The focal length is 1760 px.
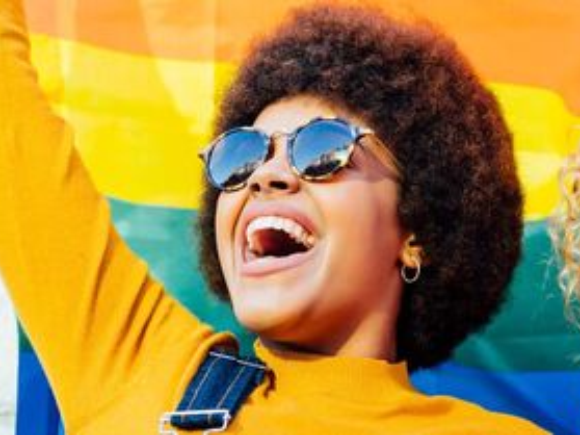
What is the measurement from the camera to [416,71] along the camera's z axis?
8.00ft

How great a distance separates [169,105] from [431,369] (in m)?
0.56

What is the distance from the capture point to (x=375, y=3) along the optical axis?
262 centimetres

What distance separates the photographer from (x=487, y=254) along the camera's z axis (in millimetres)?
2422

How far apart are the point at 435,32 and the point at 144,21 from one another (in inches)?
18.5

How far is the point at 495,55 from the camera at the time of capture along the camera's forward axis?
2673mm

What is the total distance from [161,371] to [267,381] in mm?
126

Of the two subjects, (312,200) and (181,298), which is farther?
(181,298)

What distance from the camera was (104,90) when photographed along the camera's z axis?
269 centimetres

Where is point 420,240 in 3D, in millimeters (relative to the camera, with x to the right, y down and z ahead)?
(172, 30, 2312)

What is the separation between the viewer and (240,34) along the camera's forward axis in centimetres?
273

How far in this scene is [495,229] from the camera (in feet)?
7.98

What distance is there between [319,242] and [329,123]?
160mm

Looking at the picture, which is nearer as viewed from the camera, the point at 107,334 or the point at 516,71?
the point at 107,334

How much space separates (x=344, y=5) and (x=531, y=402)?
25.6 inches

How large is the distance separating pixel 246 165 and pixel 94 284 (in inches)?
9.3

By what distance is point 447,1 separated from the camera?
2691 millimetres

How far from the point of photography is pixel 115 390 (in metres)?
2.16

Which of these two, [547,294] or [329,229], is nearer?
[329,229]

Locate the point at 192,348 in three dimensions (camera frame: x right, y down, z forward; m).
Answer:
(-0.12, 0.16, 2.15)

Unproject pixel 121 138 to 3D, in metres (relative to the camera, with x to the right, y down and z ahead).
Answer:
(-0.25, -0.12, 2.70)
